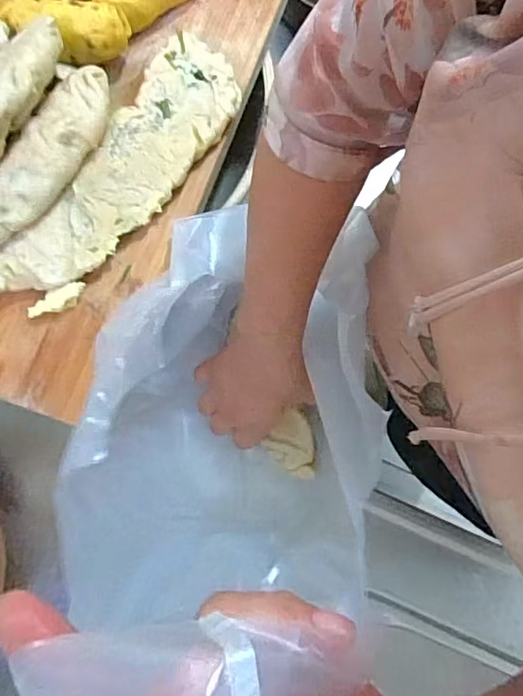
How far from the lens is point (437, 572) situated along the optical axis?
51.1cm

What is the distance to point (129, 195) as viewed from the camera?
0.385m

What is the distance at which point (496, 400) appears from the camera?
214 millimetres

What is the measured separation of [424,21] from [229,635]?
231 millimetres

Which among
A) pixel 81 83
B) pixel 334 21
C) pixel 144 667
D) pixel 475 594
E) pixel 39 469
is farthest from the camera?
pixel 39 469

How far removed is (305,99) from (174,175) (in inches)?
5.72

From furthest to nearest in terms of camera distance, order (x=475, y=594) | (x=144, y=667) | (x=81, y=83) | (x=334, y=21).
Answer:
(x=475, y=594)
(x=81, y=83)
(x=334, y=21)
(x=144, y=667)

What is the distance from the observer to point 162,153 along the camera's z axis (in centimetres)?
38.2

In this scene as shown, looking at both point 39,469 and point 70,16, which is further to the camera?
point 39,469

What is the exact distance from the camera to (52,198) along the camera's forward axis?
1.225ft

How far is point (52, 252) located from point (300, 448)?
0.261 meters

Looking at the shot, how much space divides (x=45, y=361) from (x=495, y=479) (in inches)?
12.30

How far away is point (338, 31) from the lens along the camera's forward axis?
237 millimetres

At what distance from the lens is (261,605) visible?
0.201 meters

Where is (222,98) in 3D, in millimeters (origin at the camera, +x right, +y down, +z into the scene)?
(-29, -191, 381)

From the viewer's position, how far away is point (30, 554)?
0.538m

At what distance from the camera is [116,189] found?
0.385 meters

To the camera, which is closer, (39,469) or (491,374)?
(491,374)

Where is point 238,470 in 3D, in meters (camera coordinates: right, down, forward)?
(-0.019, 0.107, 0.532)

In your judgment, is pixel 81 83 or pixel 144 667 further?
pixel 81 83

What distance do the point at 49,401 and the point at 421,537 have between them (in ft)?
1.118

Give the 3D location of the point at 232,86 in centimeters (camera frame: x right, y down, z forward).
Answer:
(-2.2, -20.4, 38.3)

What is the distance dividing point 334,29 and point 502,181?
0.127 meters
